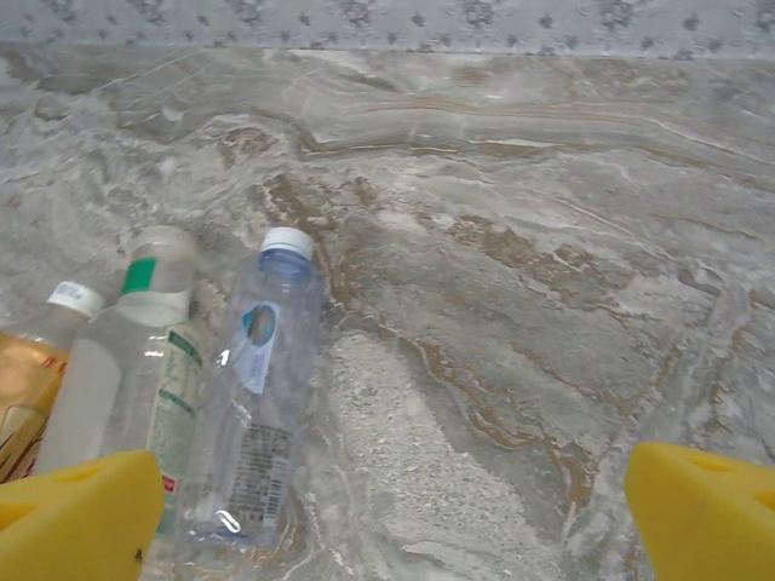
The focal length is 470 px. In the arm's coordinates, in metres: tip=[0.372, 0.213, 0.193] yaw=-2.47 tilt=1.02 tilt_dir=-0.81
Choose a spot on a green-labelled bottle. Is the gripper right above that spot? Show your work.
Green-labelled bottle: at (135, 377)
Going straight down, the gripper lands at: (443, 544)
Gap right in the image ≈ -0.152 m
Gap up in the image ≈ 0.077 m
Image right, in the arm's axes = (cos(yaw), sin(yaw)) = (cos(-2.47), sin(-2.47)) = (-0.783, -0.622)
Image up, in the arm's axes = (-sin(yaw), cos(yaw)) = (0.622, -0.783)
Move = gap right × image right + gap up × image up = -0.152 × (-0.783, -0.622) + 0.077 × (0.622, -0.783) = (0.167, 0.034) m
Goal = tip + move = (0.372, 0.213) + (0.167, 0.034) = (0.539, 0.247) m
Distance to move = √(0.167² + 0.034²) = 0.170 m
Lined up (within 0.02 m)? 0.170 ≥ 0.02, so no
